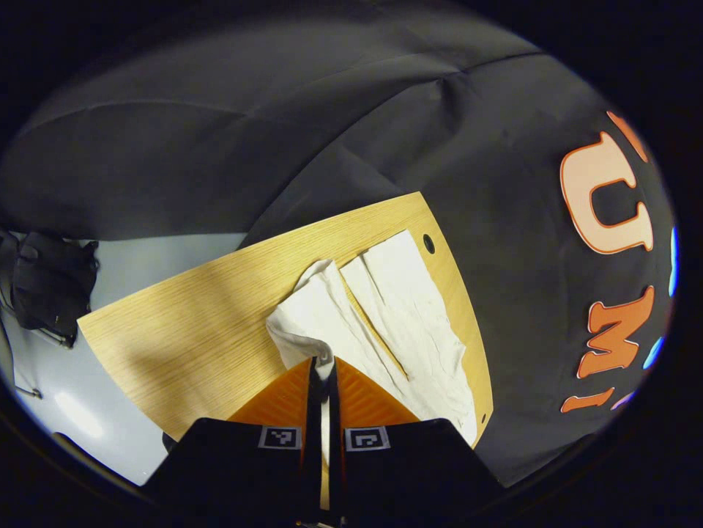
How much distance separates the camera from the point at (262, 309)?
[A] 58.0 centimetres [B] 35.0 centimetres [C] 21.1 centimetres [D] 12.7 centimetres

C

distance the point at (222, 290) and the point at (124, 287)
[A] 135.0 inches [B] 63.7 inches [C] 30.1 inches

C

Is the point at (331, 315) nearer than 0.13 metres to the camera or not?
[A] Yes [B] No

B

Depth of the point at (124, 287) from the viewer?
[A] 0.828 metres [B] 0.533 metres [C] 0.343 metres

B

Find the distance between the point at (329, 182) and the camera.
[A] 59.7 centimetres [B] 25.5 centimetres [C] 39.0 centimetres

A

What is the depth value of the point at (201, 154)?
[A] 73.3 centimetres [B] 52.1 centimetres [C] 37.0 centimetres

C

